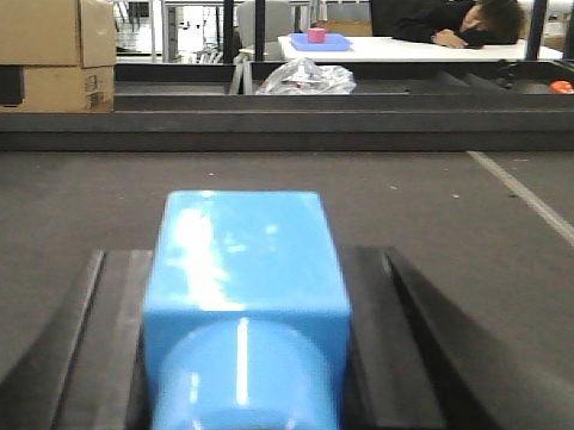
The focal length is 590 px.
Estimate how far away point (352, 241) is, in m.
0.768
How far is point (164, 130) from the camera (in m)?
1.084
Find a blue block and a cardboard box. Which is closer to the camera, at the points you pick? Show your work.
Blue block: at (248, 309), depth ≈ 7.9 cm
Cardboard box: at (29, 29), depth ≈ 106.0 cm
Depths: 7.9 < 106.0
Closer to the camera: blue block
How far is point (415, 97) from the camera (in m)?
1.284
